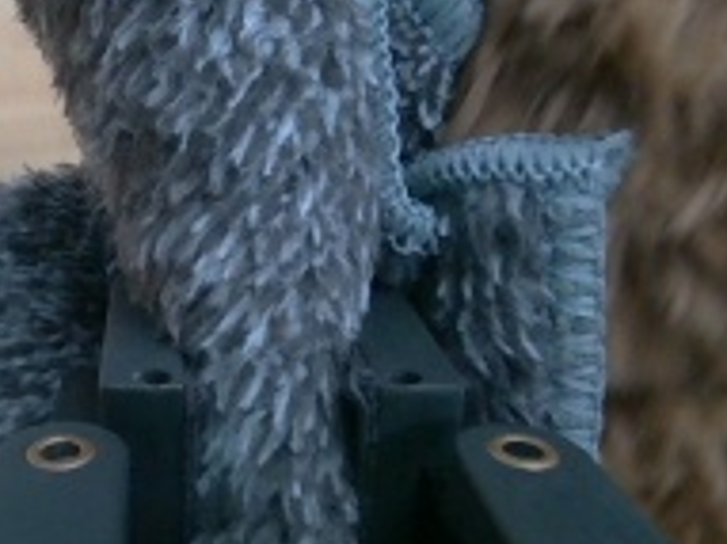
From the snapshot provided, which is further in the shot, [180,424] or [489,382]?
[489,382]

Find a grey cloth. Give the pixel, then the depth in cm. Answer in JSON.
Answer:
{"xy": [245, 131], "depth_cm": 8.9}

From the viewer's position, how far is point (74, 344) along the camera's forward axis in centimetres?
10.3

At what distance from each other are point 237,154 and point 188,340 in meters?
0.021

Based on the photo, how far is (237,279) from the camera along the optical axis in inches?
3.46

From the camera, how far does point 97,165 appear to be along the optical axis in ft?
0.307

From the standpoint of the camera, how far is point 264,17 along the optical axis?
0.295ft

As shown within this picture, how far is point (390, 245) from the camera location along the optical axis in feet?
0.340

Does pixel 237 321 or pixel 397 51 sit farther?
pixel 397 51

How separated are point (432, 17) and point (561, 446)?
0.055 m

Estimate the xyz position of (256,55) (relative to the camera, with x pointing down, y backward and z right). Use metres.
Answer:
(-0.023, -0.090, -0.012)

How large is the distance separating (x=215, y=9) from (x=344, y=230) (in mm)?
27

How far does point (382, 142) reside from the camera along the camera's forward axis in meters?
0.099

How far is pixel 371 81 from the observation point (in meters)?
0.096

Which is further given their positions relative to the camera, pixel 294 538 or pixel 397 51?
pixel 397 51

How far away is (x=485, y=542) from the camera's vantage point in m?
0.071

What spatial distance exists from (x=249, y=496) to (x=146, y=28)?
5.1 centimetres

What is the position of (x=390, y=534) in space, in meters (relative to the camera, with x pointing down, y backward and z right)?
(0.027, -0.085, 0.003)
